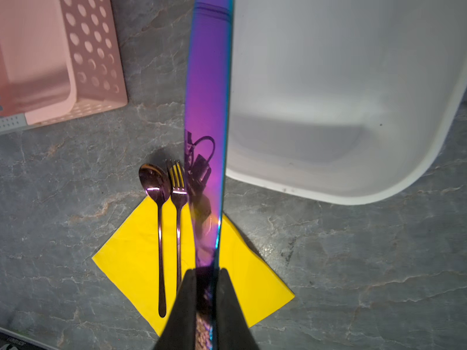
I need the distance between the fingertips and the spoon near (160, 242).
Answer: 17.9 cm.
